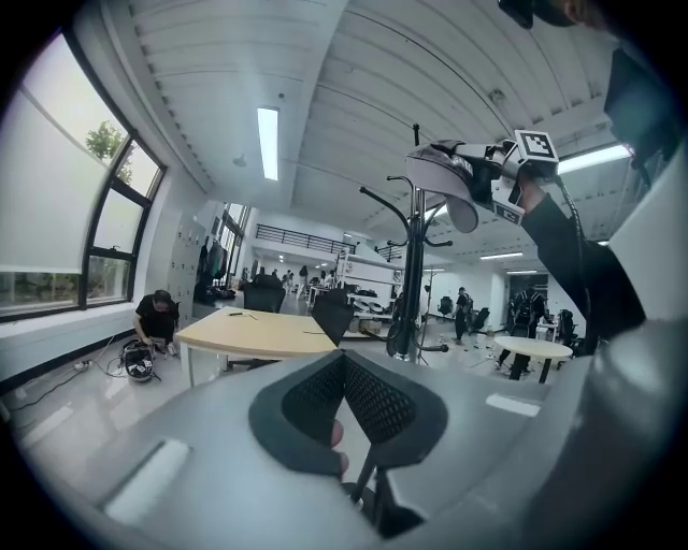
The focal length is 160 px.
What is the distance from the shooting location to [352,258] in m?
3.494

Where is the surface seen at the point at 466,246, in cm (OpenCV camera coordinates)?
(354.1, -78.3, 390.9)

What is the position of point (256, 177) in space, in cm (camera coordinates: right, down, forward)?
(-153.2, -173.4, 245.6)

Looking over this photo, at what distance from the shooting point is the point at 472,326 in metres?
4.402

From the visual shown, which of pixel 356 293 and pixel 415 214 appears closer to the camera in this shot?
pixel 415 214

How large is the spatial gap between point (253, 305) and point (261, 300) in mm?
117

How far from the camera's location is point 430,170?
222 mm

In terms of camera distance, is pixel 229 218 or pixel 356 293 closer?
pixel 356 293

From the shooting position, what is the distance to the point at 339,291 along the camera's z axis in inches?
58.87

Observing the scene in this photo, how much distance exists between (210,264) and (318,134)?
3338 millimetres

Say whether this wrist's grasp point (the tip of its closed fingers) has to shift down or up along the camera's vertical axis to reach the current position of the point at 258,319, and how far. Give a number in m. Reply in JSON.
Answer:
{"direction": "down", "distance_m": 0.348}

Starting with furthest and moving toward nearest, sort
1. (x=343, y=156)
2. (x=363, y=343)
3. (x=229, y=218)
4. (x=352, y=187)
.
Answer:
1. (x=229, y=218)
2. (x=363, y=343)
3. (x=352, y=187)
4. (x=343, y=156)

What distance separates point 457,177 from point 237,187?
3843 millimetres

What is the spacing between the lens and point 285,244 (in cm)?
453.9

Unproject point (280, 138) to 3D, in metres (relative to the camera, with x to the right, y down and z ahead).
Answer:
(-0.701, -1.551, 1.450)

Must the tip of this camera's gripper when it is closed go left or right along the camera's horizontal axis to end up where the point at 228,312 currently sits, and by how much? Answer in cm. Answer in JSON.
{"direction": "left", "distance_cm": 104.1}

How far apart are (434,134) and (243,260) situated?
541.2 centimetres

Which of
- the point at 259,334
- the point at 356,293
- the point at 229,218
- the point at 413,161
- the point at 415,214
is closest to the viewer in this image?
the point at 413,161

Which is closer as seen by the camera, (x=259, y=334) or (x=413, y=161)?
(x=413, y=161)

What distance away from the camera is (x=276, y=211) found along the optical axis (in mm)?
3327

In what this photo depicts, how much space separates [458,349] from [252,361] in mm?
3977

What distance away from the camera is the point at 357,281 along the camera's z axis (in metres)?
3.672

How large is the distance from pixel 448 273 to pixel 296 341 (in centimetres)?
564.3

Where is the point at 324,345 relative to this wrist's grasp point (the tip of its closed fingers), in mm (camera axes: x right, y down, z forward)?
(-125, 424, 909)

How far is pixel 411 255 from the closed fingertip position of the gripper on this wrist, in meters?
0.432

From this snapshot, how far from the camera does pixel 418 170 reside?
9.29 inches

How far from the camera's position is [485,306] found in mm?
4140
